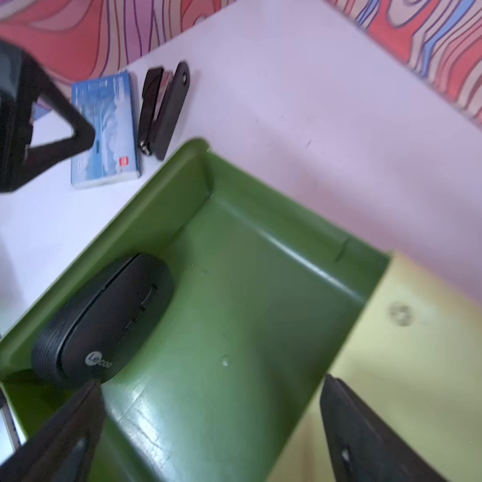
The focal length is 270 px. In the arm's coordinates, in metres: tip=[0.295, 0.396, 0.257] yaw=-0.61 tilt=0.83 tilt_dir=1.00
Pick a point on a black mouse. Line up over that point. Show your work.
Black mouse: pixel (94, 355)
Spot straight below the gripper: (226, 363)
Offset right in the picture ≈ -0.080 m
Offset up in the picture ≈ 0.010 m
Picture right, in the arm's axes = (cos(yaw), sin(yaw)) = (cos(-0.61), sin(-0.61)) = (0.820, -0.573)
Picture up, in the arm's axes = (-sin(yaw), cos(yaw)) = (0.573, 0.820)
Move = offset right × picture right + offset up × picture up = -0.080 × (0.820, -0.573) + 0.010 × (0.573, 0.820) = (-0.060, 0.054) m
New position = tip + move = (0.295, 0.396) + (-0.060, 0.054) = (0.235, 0.450) m
Distance to move = √((-0.060)² + 0.054²) = 0.081 m
Already lined up (within 0.02 m)? 0.081 ≥ 0.02, so no
